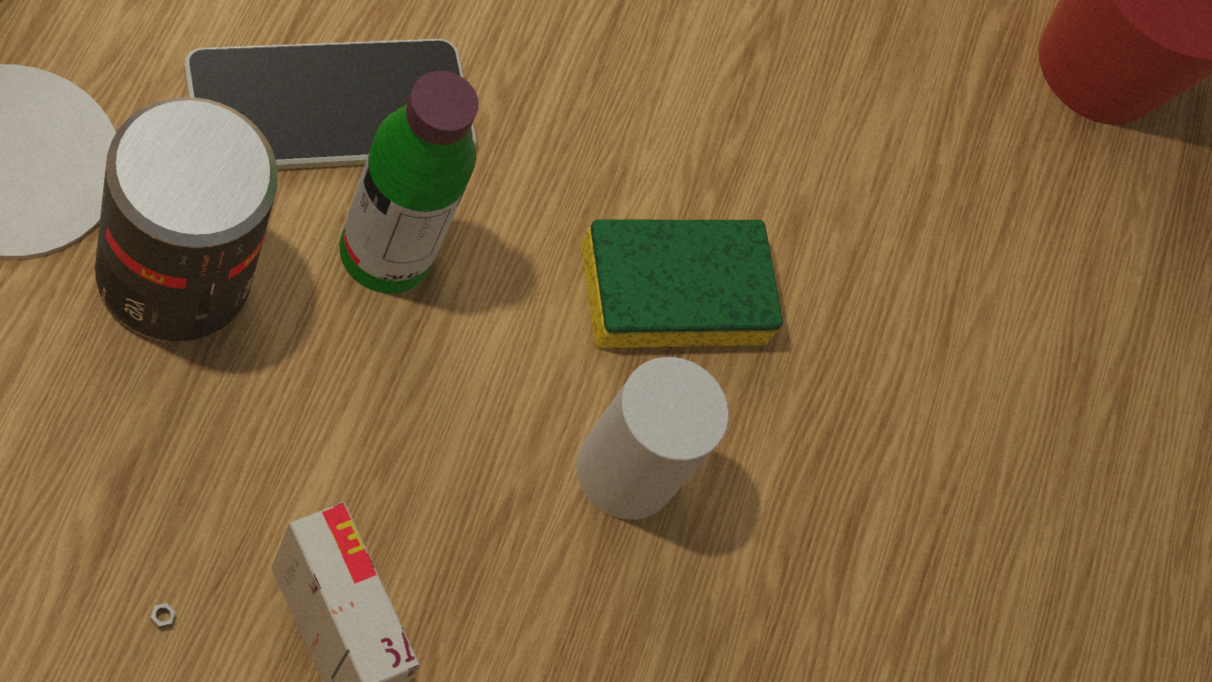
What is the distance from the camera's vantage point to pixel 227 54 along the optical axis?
40.83 inches

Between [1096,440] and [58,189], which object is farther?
[1096,440]

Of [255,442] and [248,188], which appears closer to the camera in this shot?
[248,188]

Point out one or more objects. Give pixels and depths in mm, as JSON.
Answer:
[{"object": "sponge", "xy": [680, 283], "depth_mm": 1033}, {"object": "phone", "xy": [317, 92], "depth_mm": 1042}]

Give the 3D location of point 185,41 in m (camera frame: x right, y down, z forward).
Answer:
(-0.214, -0.152, 1.043)

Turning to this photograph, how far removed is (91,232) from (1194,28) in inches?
22.98

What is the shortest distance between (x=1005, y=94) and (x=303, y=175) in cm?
40.9

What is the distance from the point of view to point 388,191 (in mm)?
931

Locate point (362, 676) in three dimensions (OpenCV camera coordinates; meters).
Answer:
(-0.103, 0.142, 0.868)

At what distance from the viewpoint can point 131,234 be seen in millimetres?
889

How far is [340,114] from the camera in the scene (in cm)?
104.1

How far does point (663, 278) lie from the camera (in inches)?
40.63

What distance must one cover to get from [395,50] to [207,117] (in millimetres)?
181

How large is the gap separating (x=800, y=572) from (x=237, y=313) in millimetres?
303

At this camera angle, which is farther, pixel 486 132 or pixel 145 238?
pixel 486 132

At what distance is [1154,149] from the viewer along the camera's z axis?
1.185 metres

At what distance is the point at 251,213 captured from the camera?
2.924 feet

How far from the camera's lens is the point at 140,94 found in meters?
1.024
